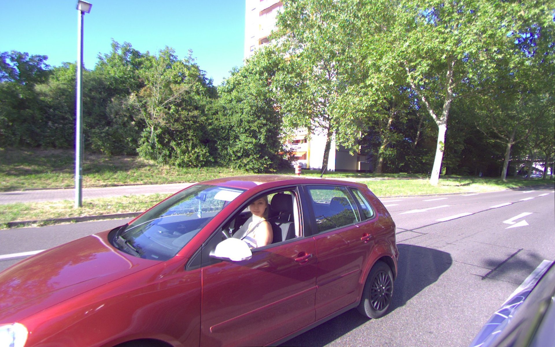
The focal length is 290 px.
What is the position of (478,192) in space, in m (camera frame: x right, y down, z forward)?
(14.82, 1.52, 20.76)

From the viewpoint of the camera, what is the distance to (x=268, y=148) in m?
23.6

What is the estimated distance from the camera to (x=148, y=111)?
2017cm

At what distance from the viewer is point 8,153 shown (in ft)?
53.0

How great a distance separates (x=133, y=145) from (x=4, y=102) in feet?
25.6

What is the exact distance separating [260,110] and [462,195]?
15134mm

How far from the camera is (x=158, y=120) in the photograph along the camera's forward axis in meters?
18.4

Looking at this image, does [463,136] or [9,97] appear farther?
[463,136]

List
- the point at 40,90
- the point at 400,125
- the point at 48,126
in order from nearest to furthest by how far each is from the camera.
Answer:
the point at 48,126 → the point at 40,90 → the point at 400,125

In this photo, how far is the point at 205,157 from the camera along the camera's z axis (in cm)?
2086

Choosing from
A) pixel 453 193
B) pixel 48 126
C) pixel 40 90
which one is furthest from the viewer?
pixel 40 90

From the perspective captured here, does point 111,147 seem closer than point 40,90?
Yes

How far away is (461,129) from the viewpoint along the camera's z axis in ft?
137

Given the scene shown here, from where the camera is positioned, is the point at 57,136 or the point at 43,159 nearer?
the point at 43,159

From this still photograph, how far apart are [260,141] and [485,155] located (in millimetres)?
44975

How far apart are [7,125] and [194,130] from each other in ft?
35.1

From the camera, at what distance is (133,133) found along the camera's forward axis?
746 inches

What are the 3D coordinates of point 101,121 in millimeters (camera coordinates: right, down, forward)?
(-11589, -3184, 19267)

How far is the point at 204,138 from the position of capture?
2226 cm

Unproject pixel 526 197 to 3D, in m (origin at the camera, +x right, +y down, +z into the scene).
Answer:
(14.89, 1.58, 16.93)

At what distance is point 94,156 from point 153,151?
3.39m

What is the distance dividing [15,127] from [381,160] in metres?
34.2

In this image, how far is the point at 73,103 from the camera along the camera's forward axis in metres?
18.7
